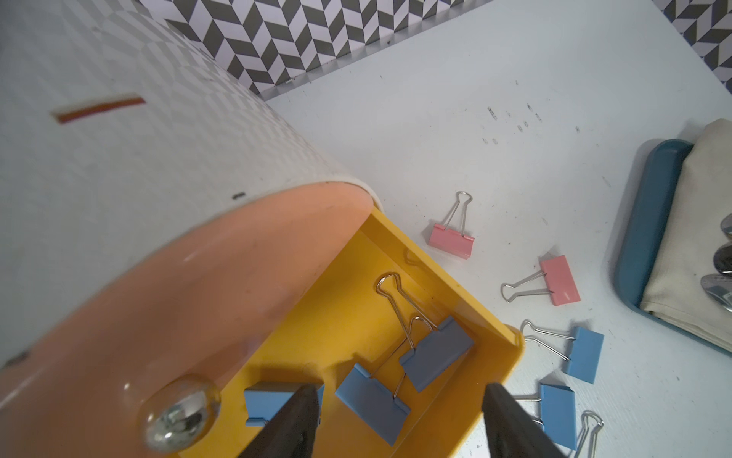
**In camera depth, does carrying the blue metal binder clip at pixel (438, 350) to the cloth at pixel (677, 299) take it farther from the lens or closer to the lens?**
farther

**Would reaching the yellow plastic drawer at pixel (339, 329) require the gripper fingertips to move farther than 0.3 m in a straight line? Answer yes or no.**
no

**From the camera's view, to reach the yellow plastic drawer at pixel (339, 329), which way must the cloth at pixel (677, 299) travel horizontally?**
left

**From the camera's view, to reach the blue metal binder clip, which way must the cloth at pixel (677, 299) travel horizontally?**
left

